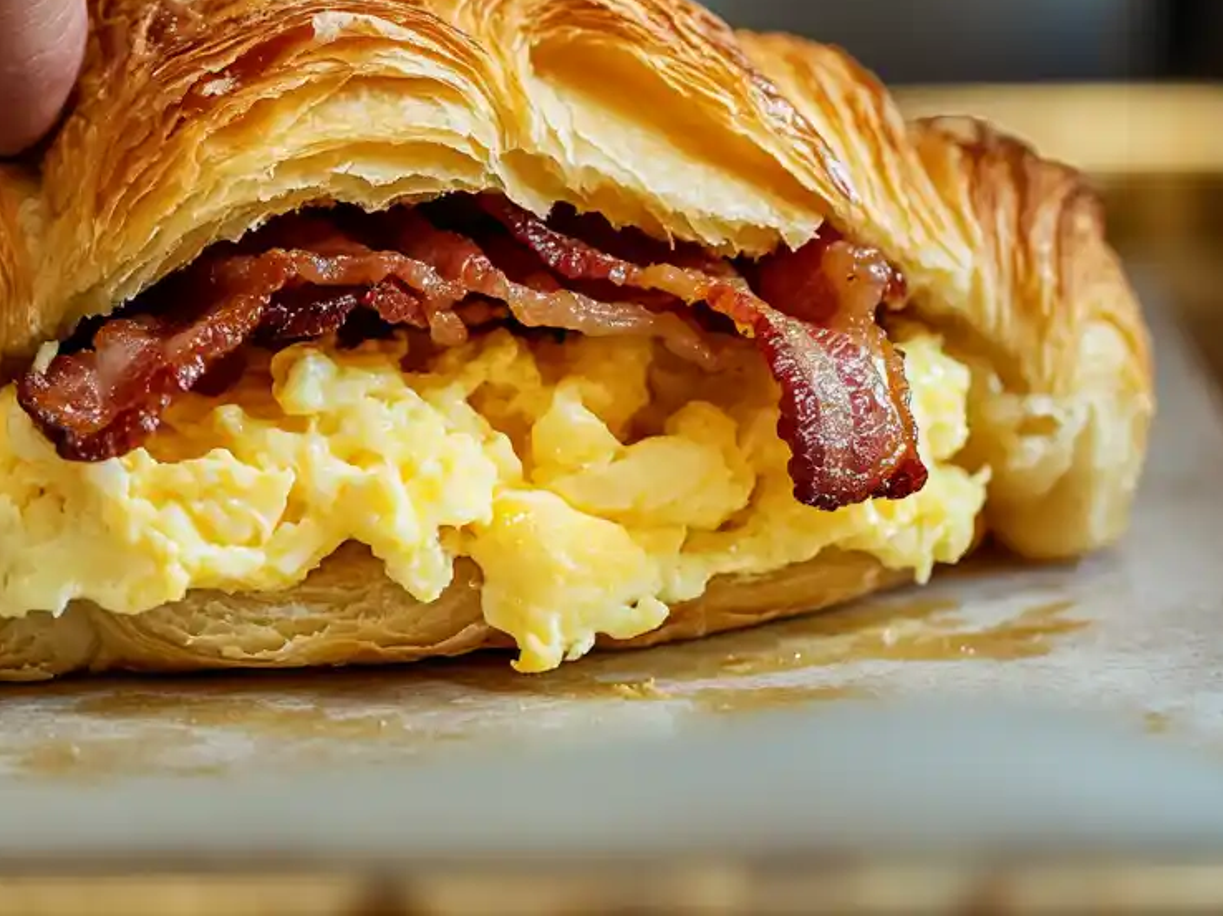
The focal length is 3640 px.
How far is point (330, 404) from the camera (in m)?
0.402
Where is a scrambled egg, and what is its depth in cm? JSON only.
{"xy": [439, 489], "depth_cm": 39.8}
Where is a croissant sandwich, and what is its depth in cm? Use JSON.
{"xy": [426, 330], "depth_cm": 41.5}
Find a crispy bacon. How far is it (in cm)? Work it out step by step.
Position in the image: (527, 289)
Edge pixels: (25, 376), (887, 337)
Span in pixels = √((887 − 25)² + (376 − 337)²) = 863 px
Real span ≈ 9.6 cm
Distance from the camera = focal length × real span / span in pixels = 3640 × 9.6 / 863 = 40.5 cm
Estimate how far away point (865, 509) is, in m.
0.409
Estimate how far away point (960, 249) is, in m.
0.424
